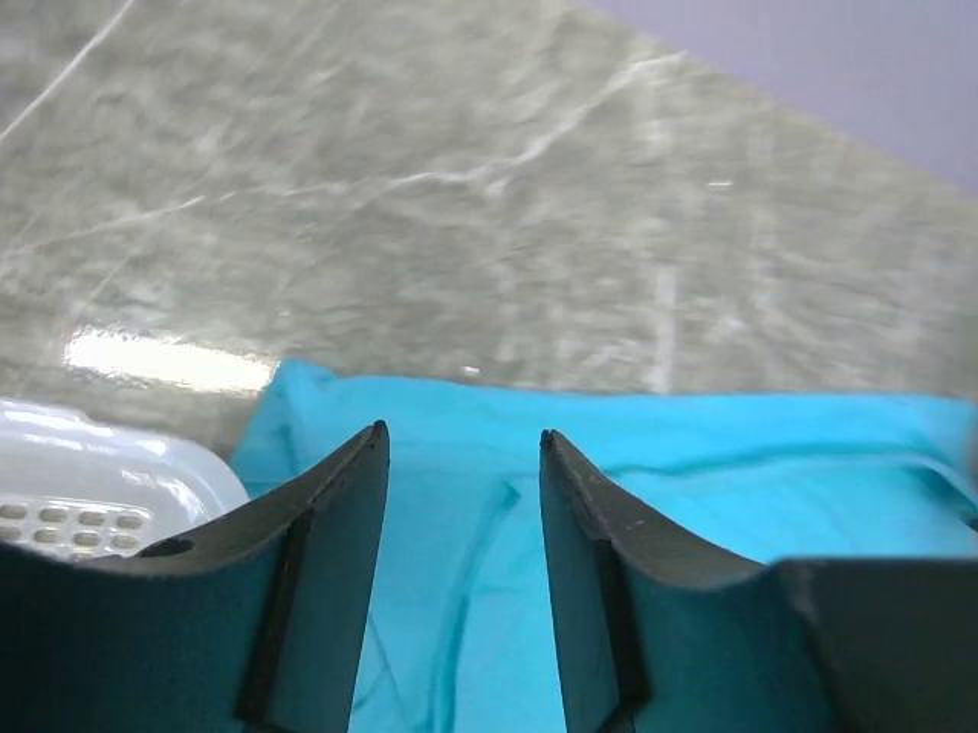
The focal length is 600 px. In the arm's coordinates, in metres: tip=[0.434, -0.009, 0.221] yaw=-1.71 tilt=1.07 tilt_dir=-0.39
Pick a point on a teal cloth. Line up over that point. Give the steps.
Teal cloth: pixel (775, 477)
Where the gripper would land: (331, 445)
Gap right in the image ≈ 0.337 m
Gap up in the image ≈ -0.020 m
Image right, in the arm's axes = (cos(yaw), sin(yaw)) = (cos(-1.71), sin(-1.71)) = (-0.139, -0.990)
Image up, in the arm's axes = (-sin(yaw), cos(yaw)) = (0.990, -0.139)
Move = gap right × image right + gap up × image up = 0.337 × (-0.139, -0.990) + (-0.020) × (0.990, -0.139) = (-0.067, -0.331) m
Target = tip + move = (0.434, -0.009) + (-0.067, -0.331) = (0.367, -0.340) m
Distance to move = √((-0.067)² + (-0.331)²) = 0.338 m
Lined up before the move (within 0.02 m)? 0.338 ≥ 0.02, so no
